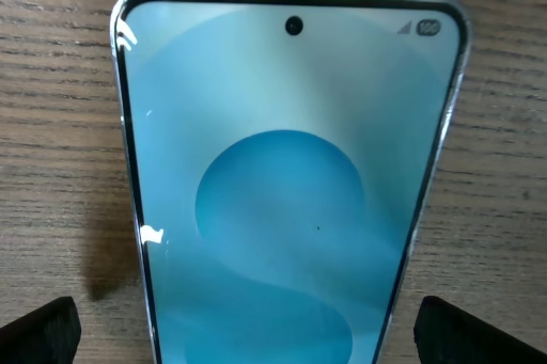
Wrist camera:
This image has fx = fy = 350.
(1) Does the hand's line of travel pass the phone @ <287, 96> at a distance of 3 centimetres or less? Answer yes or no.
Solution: no
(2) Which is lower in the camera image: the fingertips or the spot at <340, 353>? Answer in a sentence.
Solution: In the camera image, the spot at <340, 353> appears lower than the fingertips.
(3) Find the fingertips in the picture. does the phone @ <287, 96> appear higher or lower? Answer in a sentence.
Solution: In the picture, the phone @ <287, 96> appears higher than the fingertips.
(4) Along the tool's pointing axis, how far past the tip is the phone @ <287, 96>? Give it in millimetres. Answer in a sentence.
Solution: To be level with the phone @ <287, 96>, the gripper must still advance 6 millimetres.
